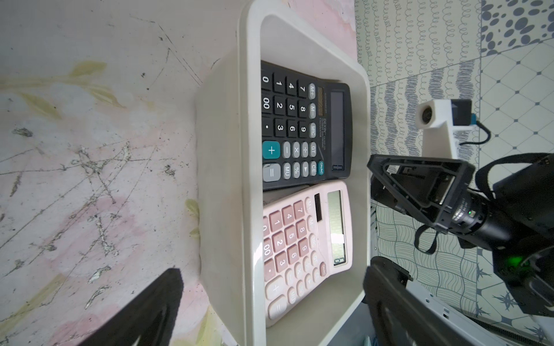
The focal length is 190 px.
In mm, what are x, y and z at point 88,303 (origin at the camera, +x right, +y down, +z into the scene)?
(-173, 118, 181)

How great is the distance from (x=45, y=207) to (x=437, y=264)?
873 mm

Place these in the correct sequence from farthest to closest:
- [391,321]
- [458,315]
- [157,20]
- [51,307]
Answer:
[458,315] → [157,20] → [51,307] → [391,321]

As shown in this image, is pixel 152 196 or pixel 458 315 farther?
pixel 458 315

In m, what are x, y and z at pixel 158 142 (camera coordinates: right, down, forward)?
(-0.129, -0.027, 0.220)

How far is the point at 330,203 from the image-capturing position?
0.27 meters

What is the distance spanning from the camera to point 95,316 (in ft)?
0.61

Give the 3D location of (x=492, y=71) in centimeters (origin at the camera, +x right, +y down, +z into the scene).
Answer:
(51.5, -21.3, 45.6)

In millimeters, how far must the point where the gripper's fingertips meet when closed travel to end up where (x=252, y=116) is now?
89

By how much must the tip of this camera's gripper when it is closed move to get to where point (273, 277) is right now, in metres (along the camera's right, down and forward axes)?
(0.001, 0.064, 0.123)

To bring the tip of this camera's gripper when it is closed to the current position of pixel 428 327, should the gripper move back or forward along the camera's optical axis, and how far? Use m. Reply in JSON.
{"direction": "back", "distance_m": 0.034}

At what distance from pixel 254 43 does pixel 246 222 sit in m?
0.11

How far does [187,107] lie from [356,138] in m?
0.24

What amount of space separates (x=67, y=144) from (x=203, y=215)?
13.8cm

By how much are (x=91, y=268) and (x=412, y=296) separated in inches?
9.92

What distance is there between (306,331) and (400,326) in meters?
0.17

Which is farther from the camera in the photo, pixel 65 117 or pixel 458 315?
pixel 458 315

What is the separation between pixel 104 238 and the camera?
0.618ft

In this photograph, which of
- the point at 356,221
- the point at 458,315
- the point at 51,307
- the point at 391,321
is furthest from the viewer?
the point at 458,315

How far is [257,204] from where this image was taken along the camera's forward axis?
0.437ft

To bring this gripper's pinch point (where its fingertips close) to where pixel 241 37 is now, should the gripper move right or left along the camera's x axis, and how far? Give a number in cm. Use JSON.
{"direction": "left", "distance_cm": 2.1}

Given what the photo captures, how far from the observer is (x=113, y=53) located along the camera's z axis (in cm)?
19.1

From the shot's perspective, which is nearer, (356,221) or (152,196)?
(152,196)

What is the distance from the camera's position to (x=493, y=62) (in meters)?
0.45

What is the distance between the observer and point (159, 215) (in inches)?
8.72

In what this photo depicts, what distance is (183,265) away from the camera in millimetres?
241

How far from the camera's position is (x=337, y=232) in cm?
28.0
